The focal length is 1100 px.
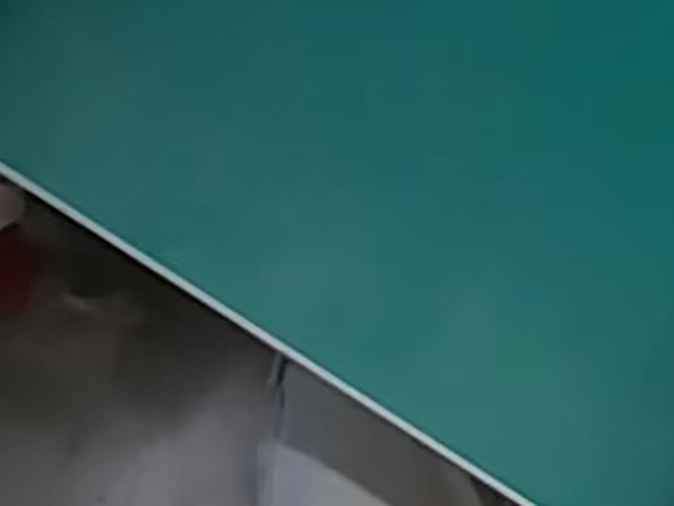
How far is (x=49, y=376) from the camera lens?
1.166m

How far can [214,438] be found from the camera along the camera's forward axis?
45.58 inches

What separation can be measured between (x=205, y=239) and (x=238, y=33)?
0.093 m

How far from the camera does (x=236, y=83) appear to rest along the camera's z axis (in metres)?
0.458

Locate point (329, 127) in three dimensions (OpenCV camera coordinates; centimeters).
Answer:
(-0.3, -5.2, 46.1)

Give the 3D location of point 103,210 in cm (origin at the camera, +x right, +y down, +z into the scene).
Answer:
(-8.5, -1.6, 42.7)

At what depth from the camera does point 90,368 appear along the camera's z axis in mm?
1156

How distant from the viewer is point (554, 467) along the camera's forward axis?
38.7 cm

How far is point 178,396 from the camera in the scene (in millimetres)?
1160

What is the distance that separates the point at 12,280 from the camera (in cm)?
114.9

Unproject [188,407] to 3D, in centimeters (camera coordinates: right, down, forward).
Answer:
(-14.5, 15.3, 115.7)

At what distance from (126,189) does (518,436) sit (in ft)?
0.569

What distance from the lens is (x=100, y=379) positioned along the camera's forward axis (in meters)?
1.157

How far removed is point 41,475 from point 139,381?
0.129 metres

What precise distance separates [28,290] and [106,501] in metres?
0.224

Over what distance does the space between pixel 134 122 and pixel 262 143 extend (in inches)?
1.96

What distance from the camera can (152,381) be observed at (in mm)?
1157
